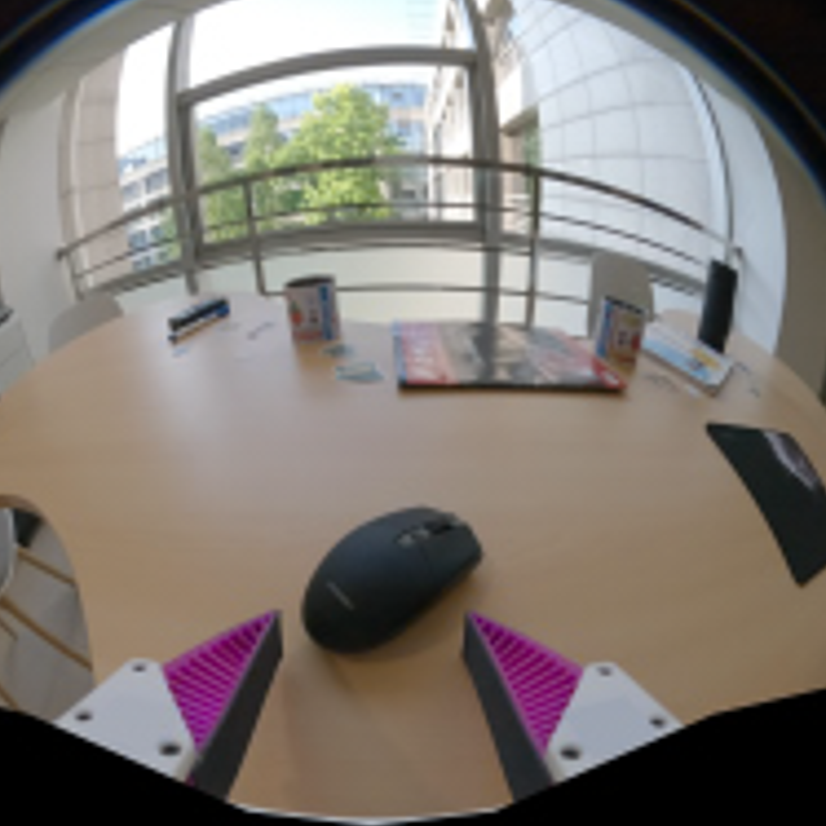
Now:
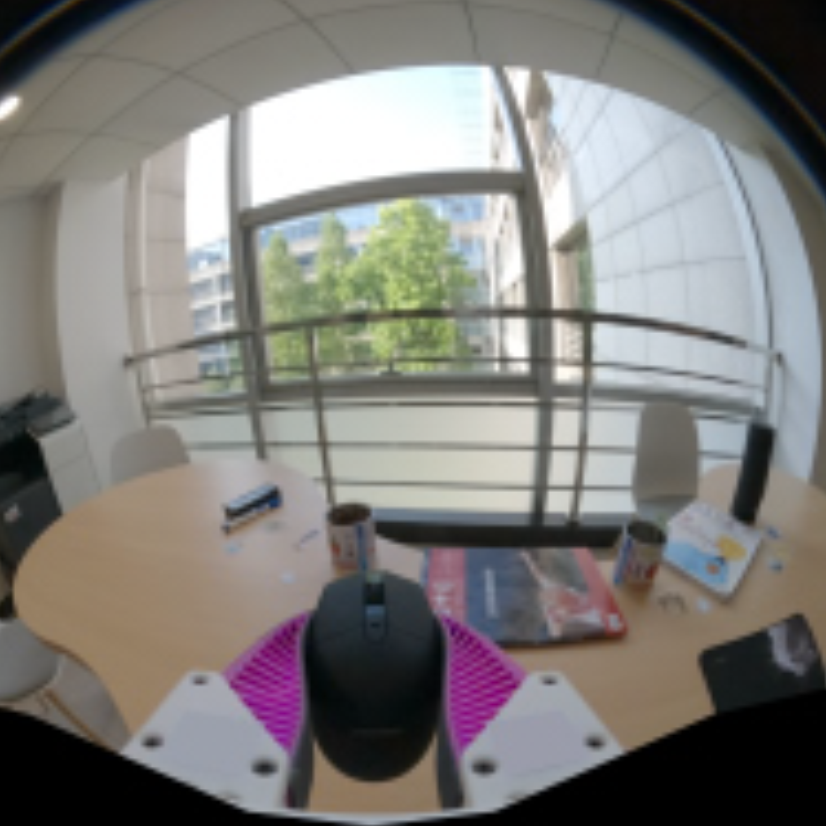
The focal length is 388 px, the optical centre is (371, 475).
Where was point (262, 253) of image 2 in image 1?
[197, 133]
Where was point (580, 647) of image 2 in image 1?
[580, 395]
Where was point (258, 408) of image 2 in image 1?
[192, 270]
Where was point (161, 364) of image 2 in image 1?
[92, 248]
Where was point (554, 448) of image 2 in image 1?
[501, 290]
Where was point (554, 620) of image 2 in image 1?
[547, 370]
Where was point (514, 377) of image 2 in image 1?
[460, 223]
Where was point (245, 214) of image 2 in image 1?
[182, 94]
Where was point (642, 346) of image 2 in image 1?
[593, 207]
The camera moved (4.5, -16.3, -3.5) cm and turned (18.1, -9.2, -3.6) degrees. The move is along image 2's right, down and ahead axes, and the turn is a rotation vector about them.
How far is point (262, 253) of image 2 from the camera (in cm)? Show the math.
In image 1: (197, 133)
Lens distortion: too large to triangulate
Depth ≈ 180.1 cm
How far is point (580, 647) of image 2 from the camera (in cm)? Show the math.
In image 1: (580, 395)
Lens distortion: too large to triangulate
Depth ≈ 38.2 cm
